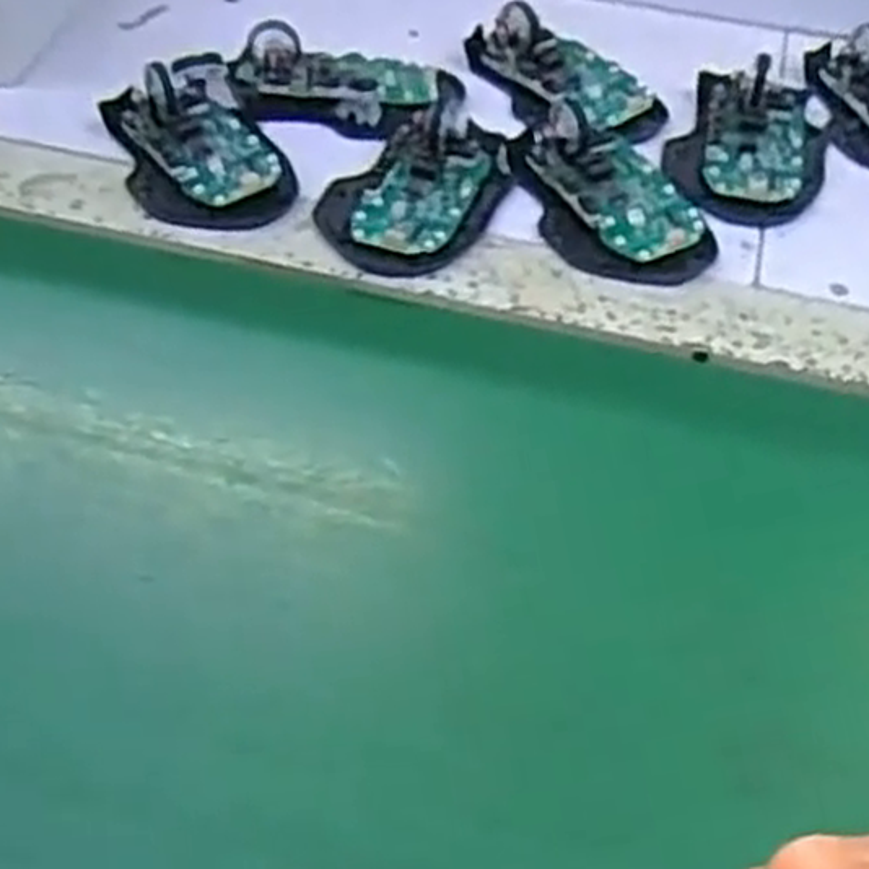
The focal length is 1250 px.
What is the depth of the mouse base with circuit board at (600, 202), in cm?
56.7
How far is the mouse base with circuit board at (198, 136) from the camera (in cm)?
58.8
